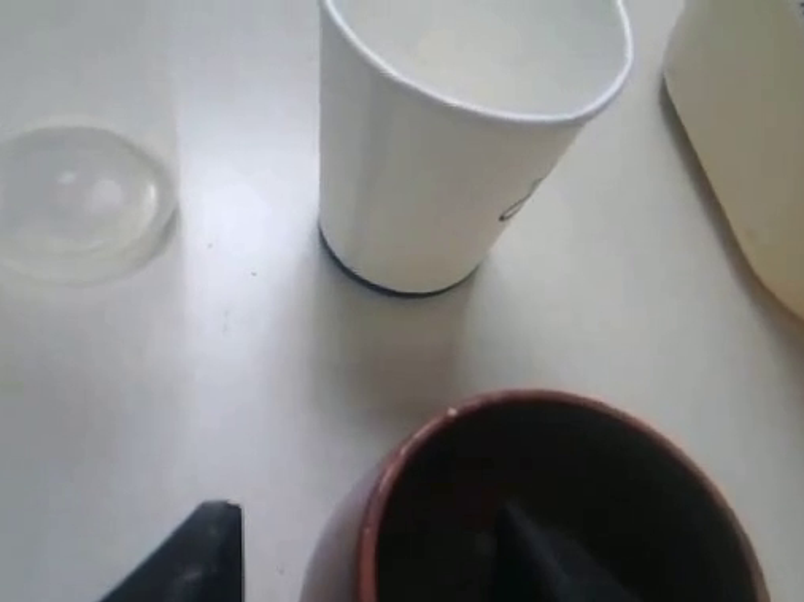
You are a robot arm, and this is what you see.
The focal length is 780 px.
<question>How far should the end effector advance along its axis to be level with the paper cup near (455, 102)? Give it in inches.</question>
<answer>2.3 in forward.</answer>
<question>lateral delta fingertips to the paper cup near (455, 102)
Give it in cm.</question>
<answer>Roughly 1.6 cm to the right.</answer>
